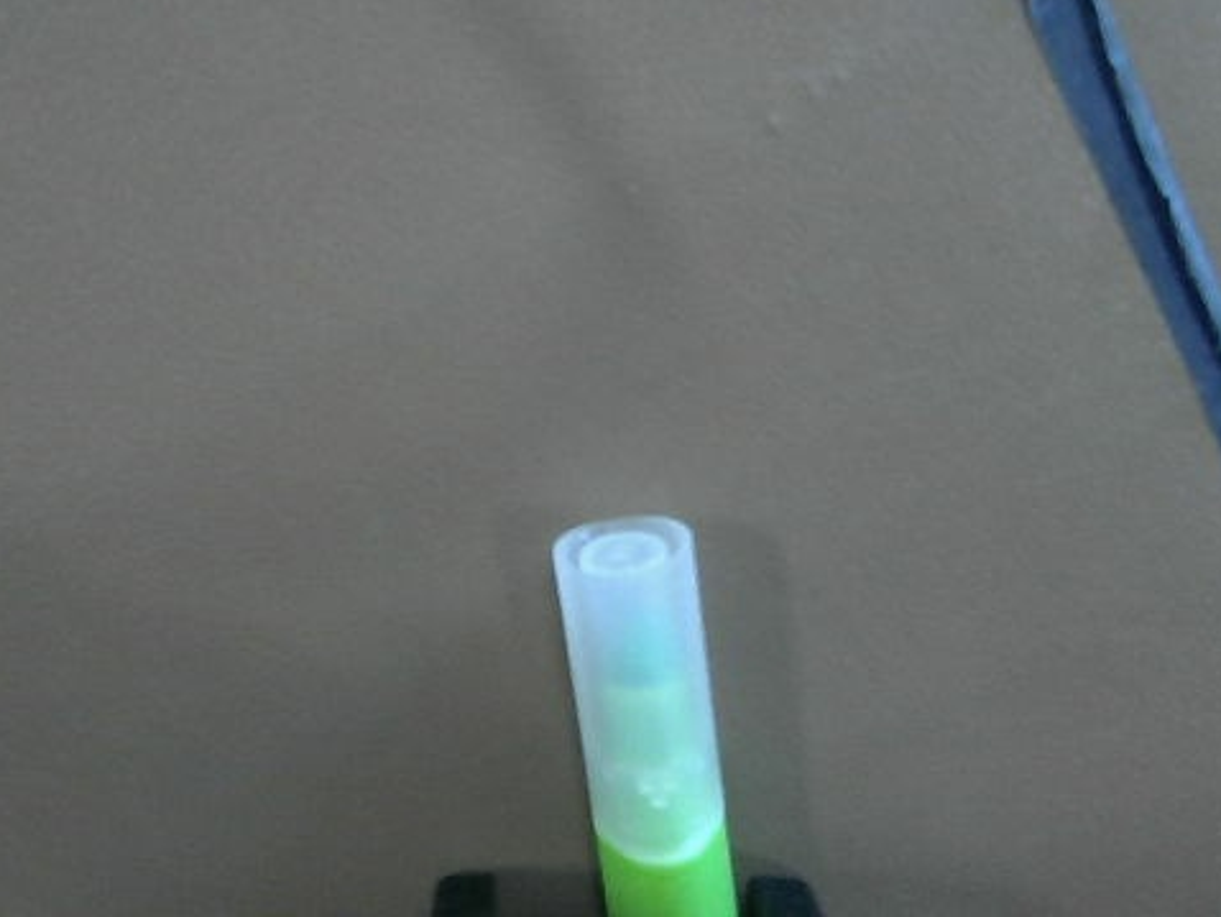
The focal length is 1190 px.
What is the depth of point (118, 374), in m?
0.134
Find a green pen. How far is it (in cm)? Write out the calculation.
Position in the image: (629, 591)
Endpoints: (581, 728), (710, 713)
Apparent size = √((710 - 581)² + (728 - 713)²) = 130 px
True size ≈ 1.5 cm
Depth = focal length · true size / apparent size = 1190 · 1.5 / 130 = 13.7 cm
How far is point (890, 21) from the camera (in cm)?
12.6
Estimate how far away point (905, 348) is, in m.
0.135
